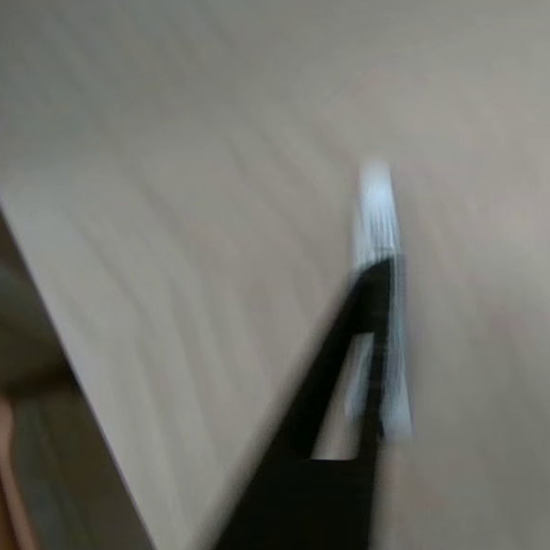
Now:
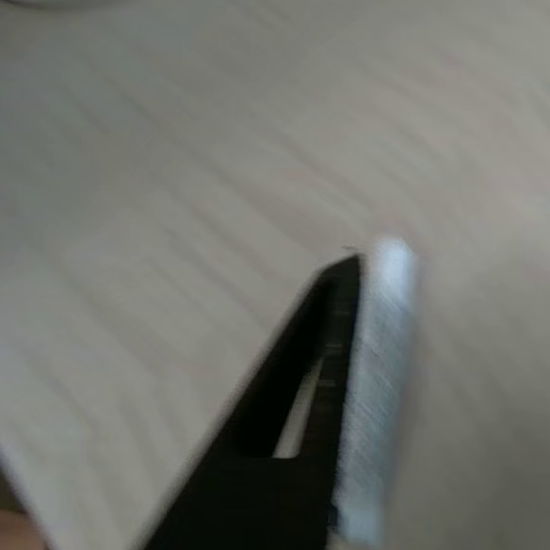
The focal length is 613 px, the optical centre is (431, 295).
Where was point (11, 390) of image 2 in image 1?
[71, 270]
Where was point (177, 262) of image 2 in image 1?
[242, 182]
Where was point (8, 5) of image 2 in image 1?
out of view
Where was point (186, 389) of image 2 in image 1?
[236, 300]
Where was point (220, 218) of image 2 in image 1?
[288, 151]
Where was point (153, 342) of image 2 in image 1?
[210, 251]
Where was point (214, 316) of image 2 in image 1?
[269, 239]
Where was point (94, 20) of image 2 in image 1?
out of view
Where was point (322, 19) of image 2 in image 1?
out of view
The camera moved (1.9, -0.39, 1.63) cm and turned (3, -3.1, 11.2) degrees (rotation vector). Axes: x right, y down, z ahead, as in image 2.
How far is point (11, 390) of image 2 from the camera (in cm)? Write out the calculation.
In image 1: (71, 270)
Lens distortion: small
Corrected for the turn = (71, 270) rotated by (-3, 3.1, -11.2) degrees = (118, 367)
Parallax in x = 118 - 11 = 107 px
Pixels from centre = 118 - 431 = -313 px
Depth = (focal length * move right - pixels from centre * move ahead) / parallax = (613 * 1.9 - (-313) * 1.63) / 107 = (1164.7 - (-510.19)) / 107 = 1674.89 / 107 = 15.7 cm
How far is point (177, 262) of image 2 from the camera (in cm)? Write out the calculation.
In image 1: (242, 182)
Lens distortion: small
Corrected for the turn = (242, 182) rotated by (-3, 3.1, -11.2) degrees = (264, 251)
Parallax in x = 264 - 177 = 87 px
Pixels from centre = 264 - 431 = -167 px
Depth = (focal length * move right - pixels from centre * move ahead) / parallax = (613 * 1.9 - (-167) * 1.63) / 87 = (1164.7 - (-272.21)) / 87 = 1436.91 / 87 = 16.5 cm
